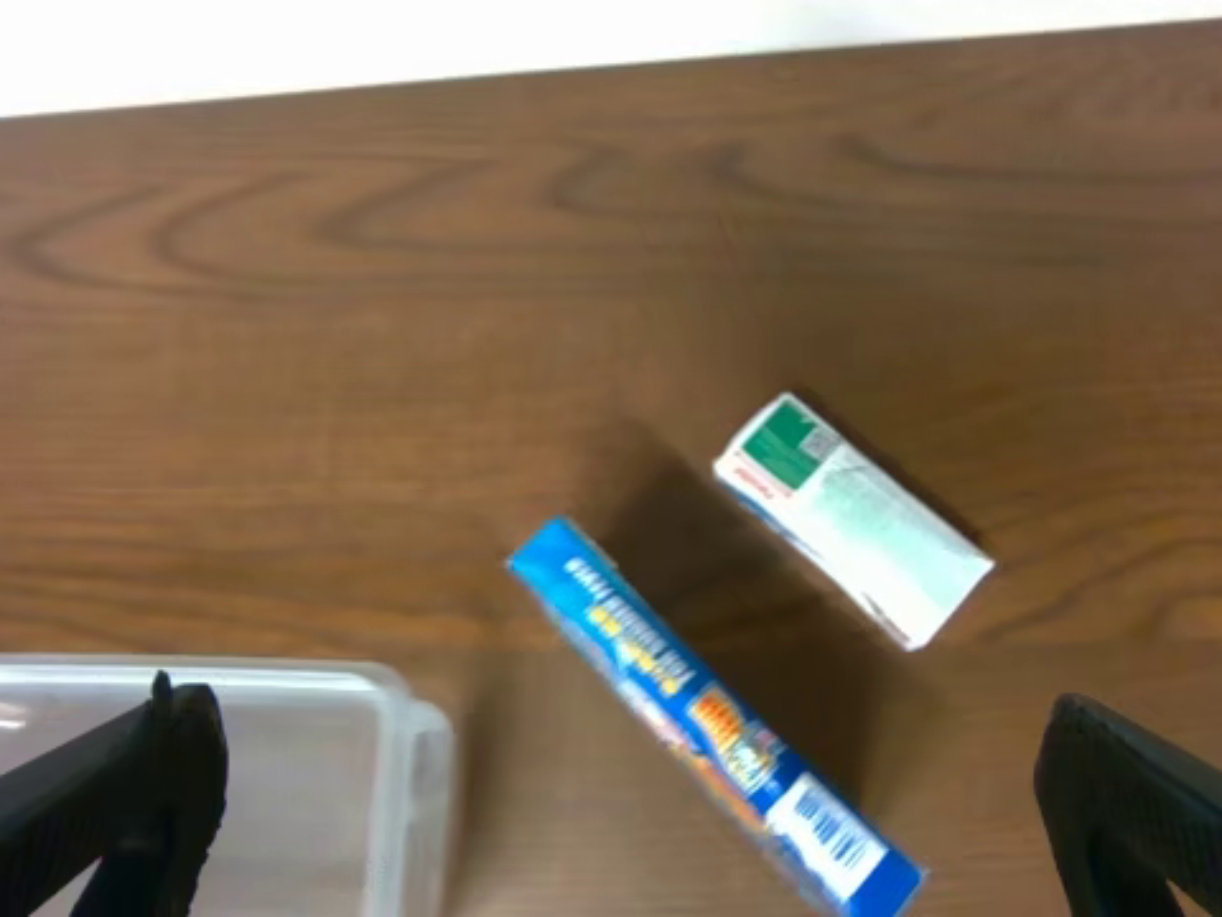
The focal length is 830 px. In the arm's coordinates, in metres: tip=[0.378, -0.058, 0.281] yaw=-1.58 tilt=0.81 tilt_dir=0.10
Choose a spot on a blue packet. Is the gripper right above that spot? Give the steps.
Blue packet: at (698, 714)
Going straight down, the gripper lands at: (692, 772)
Error right in the image: about 0.003 m
Error up in the image: about 0.018 m
Image right, in the arm's axes = (cos(yaw), sin(yaw)) = (cos(-1.58), sin(-1.58)) = (-0.009, -1.000)
Image up, in the arm's axes = (-sin(yaw), cos(yaw)) = (1.000, -0.009)
Move = error right * image right + error up * image up = 0.003 * (-0.009, -1.000) + 0.018 * (1.000, -0.009) = (0.018, -0.003) m
New position = tip + move = (0.378, -0.058) + (0.018, -0.003) = (0.396, -0.061) m
Distance to move = sqrt(0.018^2 + (-0.003)^2) = 0.018 m
Lined up (within 0.02 m)? 0.018 < 0.02, so yes
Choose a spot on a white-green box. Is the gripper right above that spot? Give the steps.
White-green box: at (856, 518)
Going straight down, the gripper lands at: (692, 772)
Error right in the image: about 0.071 m
Error up in the image: about 0.106 m
Image right, in the arm's axes = (cos(yaw), sin(yaw)) = (cos(-1.58), sin(-1.58)) = (-0.009, -1.000)
Image up, in the arm's axes = (-sin(yaw), cos(yaw)) = (1.000, -0.009)
Move = error right * image right + error up * image up = 0.071 * (-0.009, -1.000) + 0.106 * (1.000, -0.009) = (0.105, -0.072) m
New position = tip + move = (0.378, -0.058) + (0.105, -0.072) = (0.483, -0.130) m
Distance to move = sqrt(0.105^2 + (-0.072)^2) = 0.127 m
Lined up (within 0.02 m)? 0.127 >= 0.02, so no
